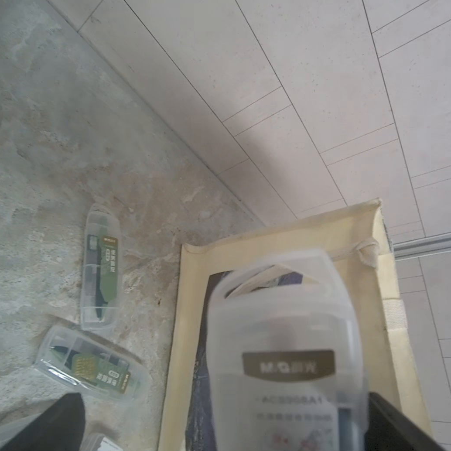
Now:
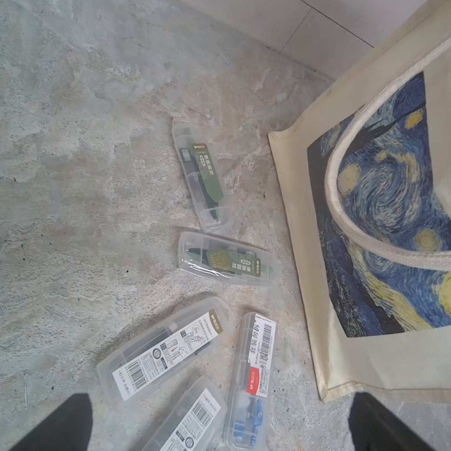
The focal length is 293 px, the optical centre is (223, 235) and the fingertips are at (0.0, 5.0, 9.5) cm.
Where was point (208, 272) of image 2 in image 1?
[66, 379]
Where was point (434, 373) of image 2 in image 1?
out of view
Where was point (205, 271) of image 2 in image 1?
[63, 377]
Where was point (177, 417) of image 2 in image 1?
out of view
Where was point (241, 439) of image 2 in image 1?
out of view
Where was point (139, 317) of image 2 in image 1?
out of view
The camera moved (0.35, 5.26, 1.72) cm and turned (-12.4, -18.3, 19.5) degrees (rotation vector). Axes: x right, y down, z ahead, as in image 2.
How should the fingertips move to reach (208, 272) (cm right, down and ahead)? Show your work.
Same point in image 1: (66, 379)
Lens distortion: small, but non-square pixels can throw off triangulation
Depth by eye ≈ 31.6 cm
Right of the camera ≈ -1.7 cm
Down from the camera ≈ 3.7 cm
From the fingertips = (right, down, depth) - fingertips = (-1.7, 3.7, 31.6) - (0.0, 5.0, 9.5) = (-1.7, -1.3, 22.1) cm
Between the fingers? no
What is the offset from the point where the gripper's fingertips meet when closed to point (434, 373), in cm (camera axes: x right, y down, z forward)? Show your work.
Same point in image 1: out of view, so can't triangulate
Depth by eye ≈ 25.8 cm
Right of the camera ≈ 18.6 cm
Down from the camera ≈ 11.3 cm
From the fingertips = (right, down, depth) - fingertips = (18.6, 11.3, 25.8) - (0.0, 5.0, 9.5) = (18.6, 6.3, 16.3) cm
Between the fingers? no
